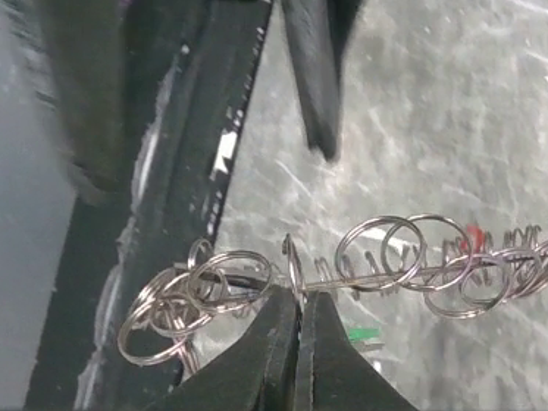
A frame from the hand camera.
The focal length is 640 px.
[request] Estimate how far from the lens the point at <409, 124> is. No need to be exact. Don't use digits.
[reply] Forty-three centimetres.
[request] Estimate how far from the lens the point at <519, 47> is. No need to be exact. Don't use digits.
[reply] Forty-two centimetres.
[request] Estimate how far from the lens the point at <11, 72> is. No need to be exact. Don't use digits.
[reply] Fifty-five centimetres.
[request] Estimate how far from the lens the point at <93, 143> is. No need to be exact. Don't use digits.
[reply] Thirteen centimetres.
